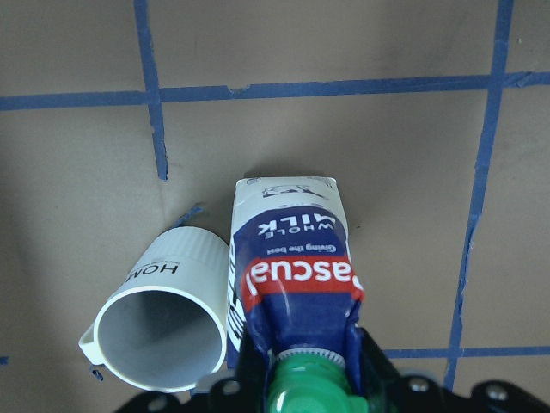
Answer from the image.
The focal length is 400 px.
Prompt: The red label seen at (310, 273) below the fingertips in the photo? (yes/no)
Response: No.

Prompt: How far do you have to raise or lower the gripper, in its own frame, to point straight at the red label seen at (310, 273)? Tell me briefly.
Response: A correction of 3.4 cm up.

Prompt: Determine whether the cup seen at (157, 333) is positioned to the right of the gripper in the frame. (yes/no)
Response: No.

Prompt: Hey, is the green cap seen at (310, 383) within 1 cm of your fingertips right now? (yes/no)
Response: No.

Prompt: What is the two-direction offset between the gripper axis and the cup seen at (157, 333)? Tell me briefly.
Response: Shift 10.5 cm left and 5.3 cm down.

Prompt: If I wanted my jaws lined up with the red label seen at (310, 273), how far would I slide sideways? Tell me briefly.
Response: About 0.1 cm right, I think.

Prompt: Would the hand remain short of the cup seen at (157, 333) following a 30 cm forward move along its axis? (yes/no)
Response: No.

